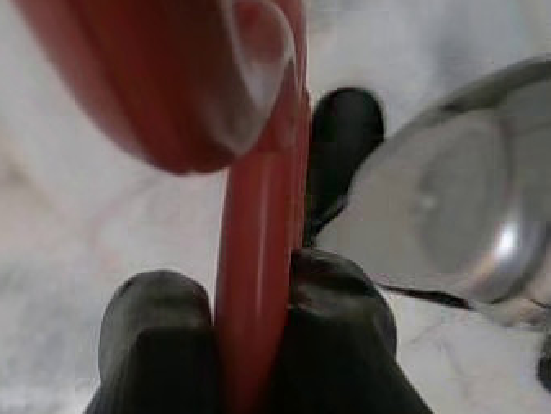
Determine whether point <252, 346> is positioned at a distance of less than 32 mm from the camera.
no
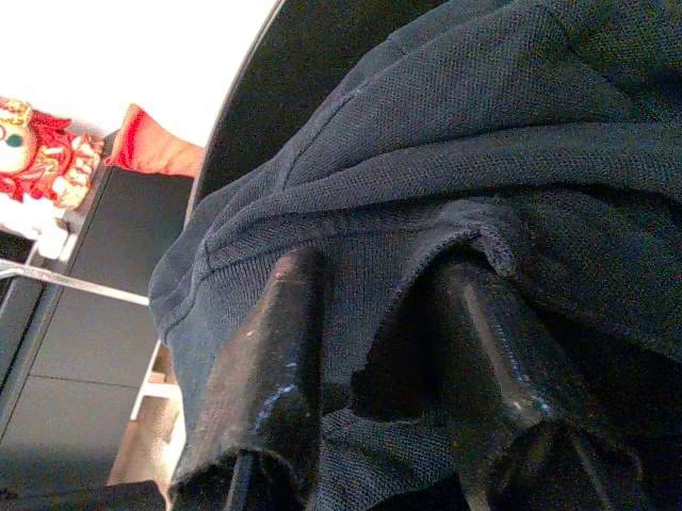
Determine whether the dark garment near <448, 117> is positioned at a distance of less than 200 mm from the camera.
yes
